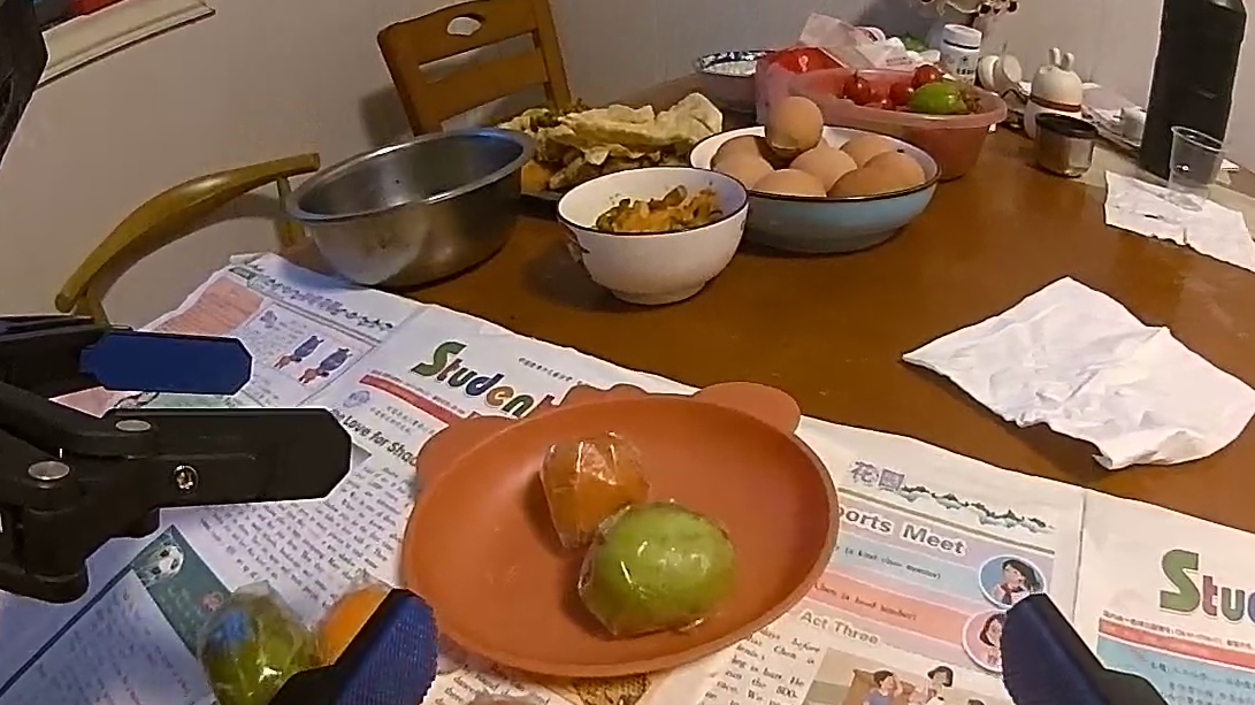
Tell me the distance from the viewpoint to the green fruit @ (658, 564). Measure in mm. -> 215
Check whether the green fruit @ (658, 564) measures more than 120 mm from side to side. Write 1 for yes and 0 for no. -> 0
